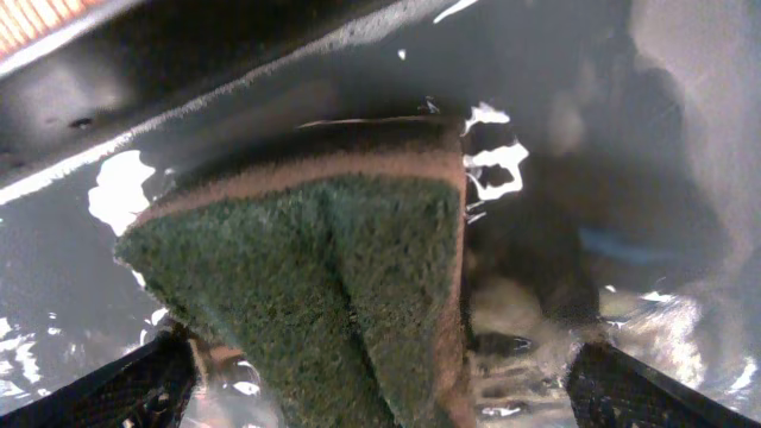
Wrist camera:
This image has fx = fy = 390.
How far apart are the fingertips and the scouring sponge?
1.7 in

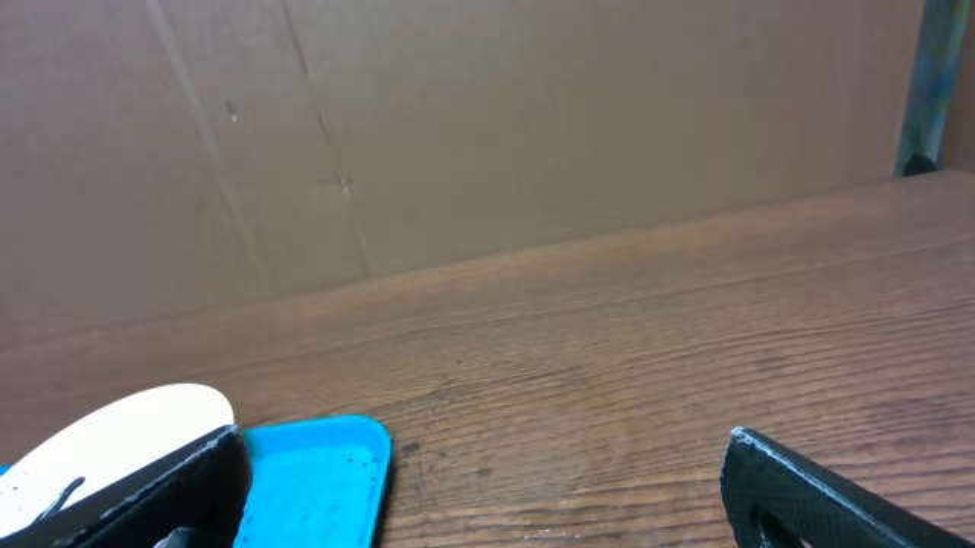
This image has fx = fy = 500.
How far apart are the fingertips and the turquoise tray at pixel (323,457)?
12.0 in

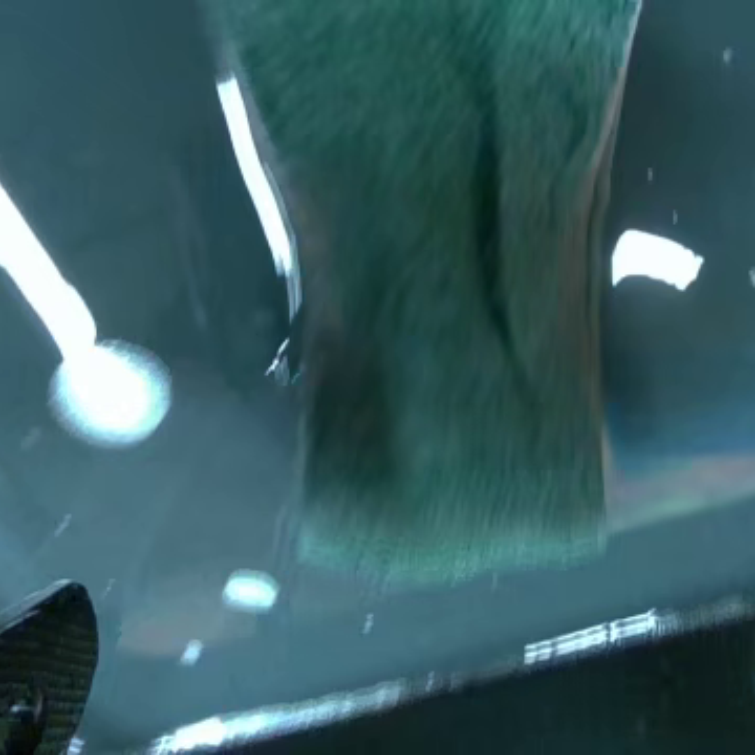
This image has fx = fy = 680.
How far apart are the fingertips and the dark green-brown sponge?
2.9 in

